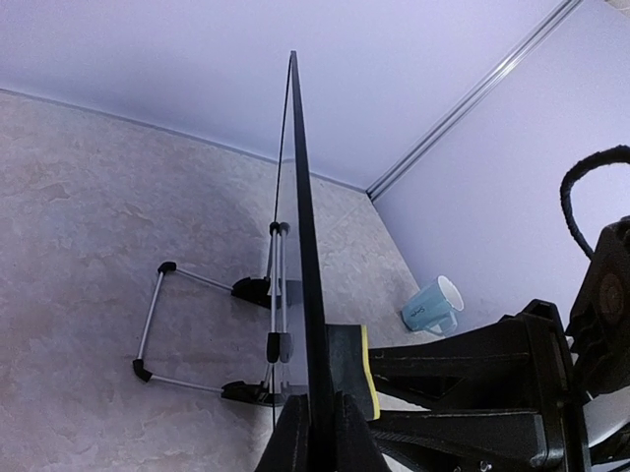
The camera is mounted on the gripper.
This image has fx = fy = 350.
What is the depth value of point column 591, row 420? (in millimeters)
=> It's 91 mm away.
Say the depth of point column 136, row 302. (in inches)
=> I'd say 13.8 in.
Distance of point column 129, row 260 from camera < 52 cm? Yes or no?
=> Yes.
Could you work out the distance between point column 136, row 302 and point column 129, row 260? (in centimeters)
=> Straight line: 5.8 cm.
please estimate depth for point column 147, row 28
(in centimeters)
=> Roughly 43.4 cm.
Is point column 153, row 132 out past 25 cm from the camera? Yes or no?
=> Yes.
